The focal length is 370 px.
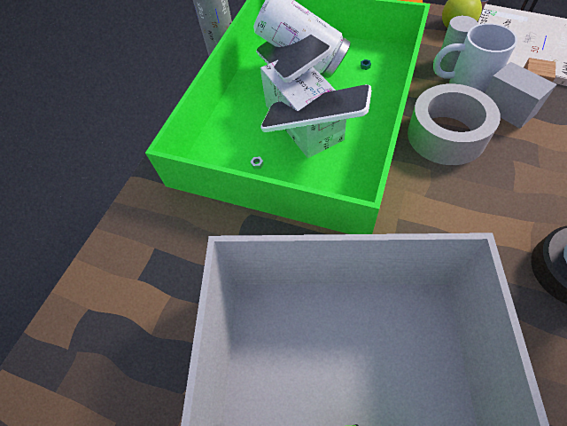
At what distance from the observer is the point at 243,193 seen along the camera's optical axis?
1.563 feet

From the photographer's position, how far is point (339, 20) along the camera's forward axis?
25.85 inches

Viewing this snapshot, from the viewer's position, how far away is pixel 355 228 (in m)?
0.46

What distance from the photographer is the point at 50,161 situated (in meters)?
1.73

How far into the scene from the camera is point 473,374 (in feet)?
1.19

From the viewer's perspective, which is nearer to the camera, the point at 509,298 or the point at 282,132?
the point at 509,298

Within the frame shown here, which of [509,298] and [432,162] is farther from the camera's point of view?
[432,162]

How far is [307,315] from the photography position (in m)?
0.42

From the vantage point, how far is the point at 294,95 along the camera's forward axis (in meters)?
0.50

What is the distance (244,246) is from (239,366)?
142mm

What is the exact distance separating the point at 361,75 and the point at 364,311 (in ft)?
1.31

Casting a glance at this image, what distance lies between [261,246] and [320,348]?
0.14 meters

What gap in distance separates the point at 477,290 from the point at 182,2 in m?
2.58

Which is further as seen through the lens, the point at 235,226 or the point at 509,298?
the point at 235,226

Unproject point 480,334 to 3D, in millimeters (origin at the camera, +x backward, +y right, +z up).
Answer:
(-345, 185, -113)

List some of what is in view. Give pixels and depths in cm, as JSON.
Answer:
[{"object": "mug", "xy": [477, 59], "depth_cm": 52.5}, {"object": "phone", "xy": [320, 109], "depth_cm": 47.0}, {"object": "jar", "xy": [296, 27], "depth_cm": 54.2}]

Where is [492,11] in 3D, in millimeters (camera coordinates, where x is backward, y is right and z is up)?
(-668, 378, 365)

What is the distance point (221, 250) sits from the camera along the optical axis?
36.6 cm
